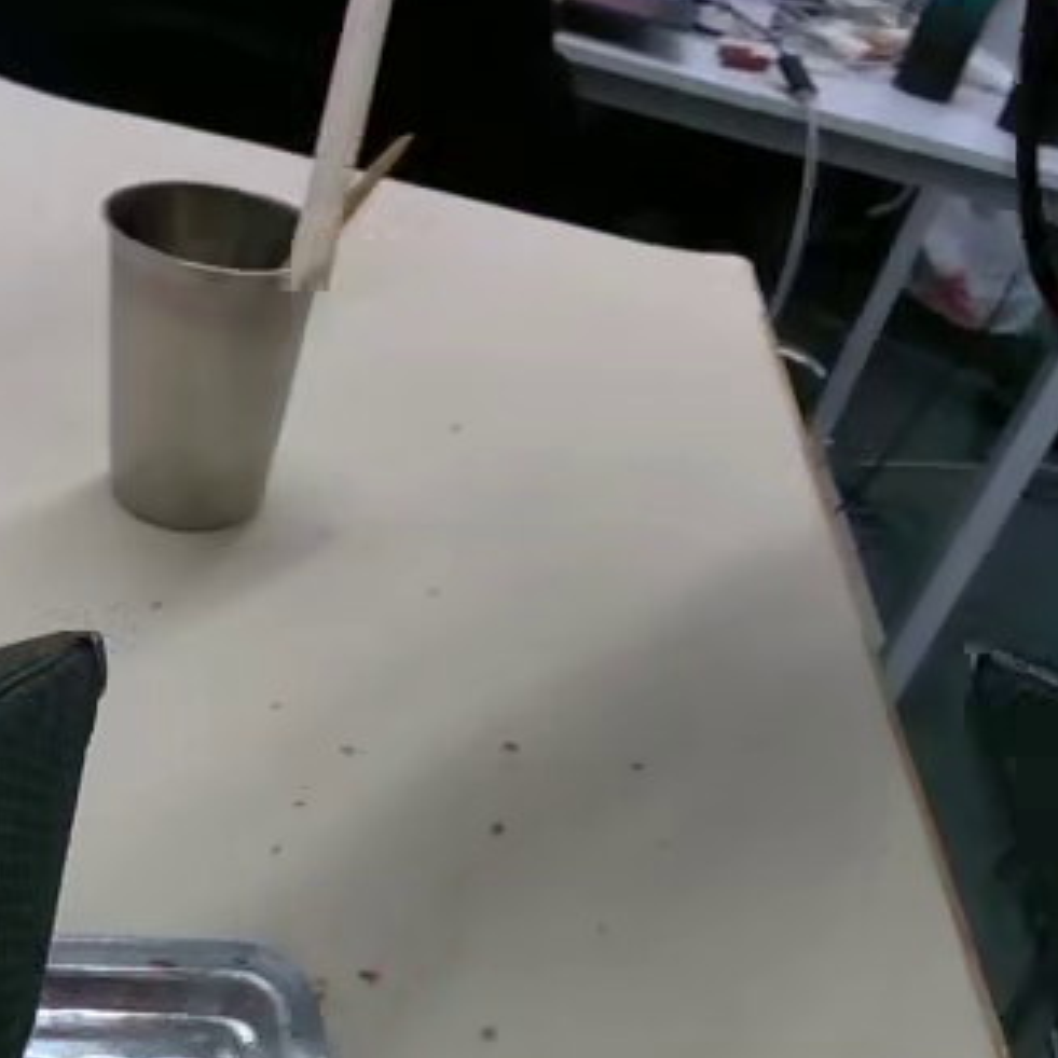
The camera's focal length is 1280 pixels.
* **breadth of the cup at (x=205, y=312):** 52 mm
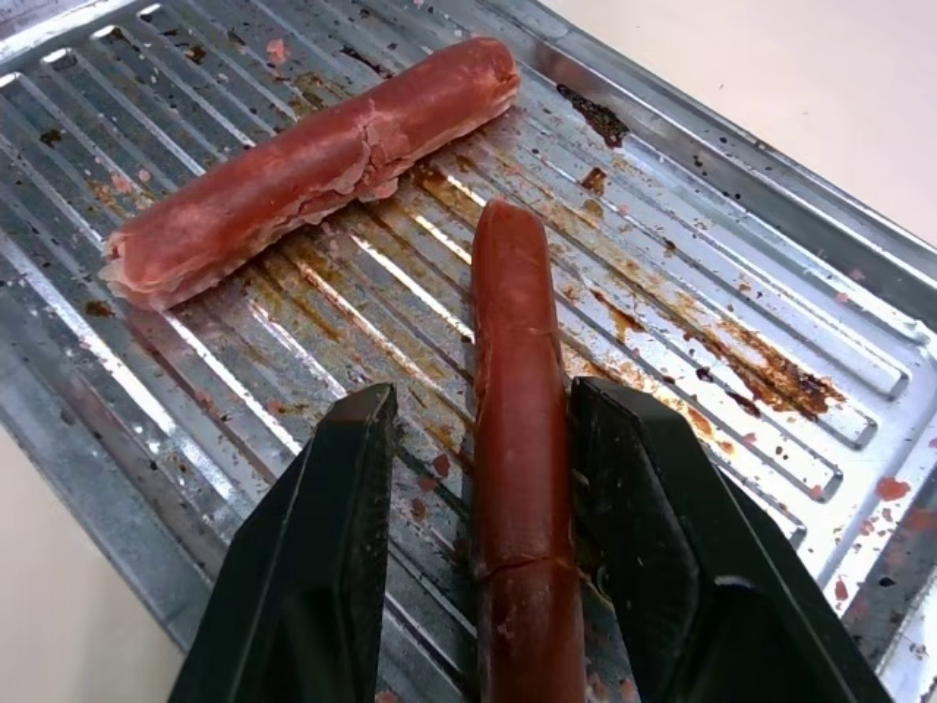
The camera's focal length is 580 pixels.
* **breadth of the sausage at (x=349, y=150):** 17 mm
